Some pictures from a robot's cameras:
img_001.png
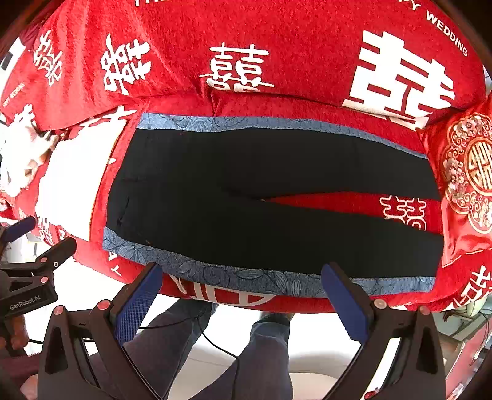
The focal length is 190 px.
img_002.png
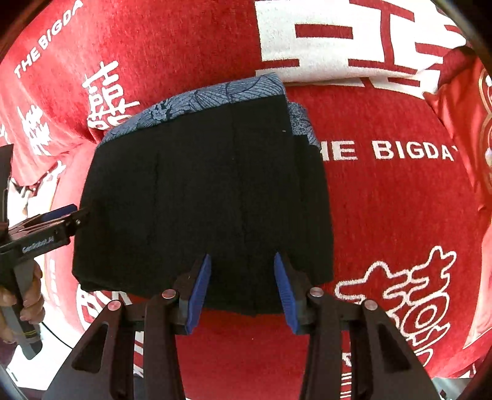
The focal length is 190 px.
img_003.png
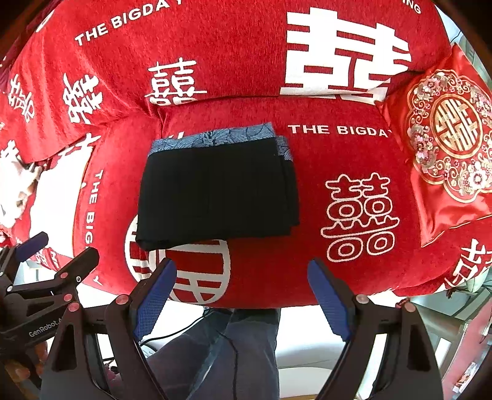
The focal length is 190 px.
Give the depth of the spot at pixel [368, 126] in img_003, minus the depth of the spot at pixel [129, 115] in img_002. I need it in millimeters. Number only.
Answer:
114
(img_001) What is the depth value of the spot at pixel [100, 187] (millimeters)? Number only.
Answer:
397
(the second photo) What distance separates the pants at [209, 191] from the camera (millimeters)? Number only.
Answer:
141
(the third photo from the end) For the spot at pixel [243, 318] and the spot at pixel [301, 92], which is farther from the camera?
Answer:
spot at pixel [243, 318]
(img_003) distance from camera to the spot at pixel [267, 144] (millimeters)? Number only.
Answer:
291
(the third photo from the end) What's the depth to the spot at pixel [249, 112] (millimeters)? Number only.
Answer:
425
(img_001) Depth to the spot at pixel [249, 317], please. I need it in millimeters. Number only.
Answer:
768
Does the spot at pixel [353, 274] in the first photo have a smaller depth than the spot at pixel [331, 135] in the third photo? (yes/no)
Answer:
Yes
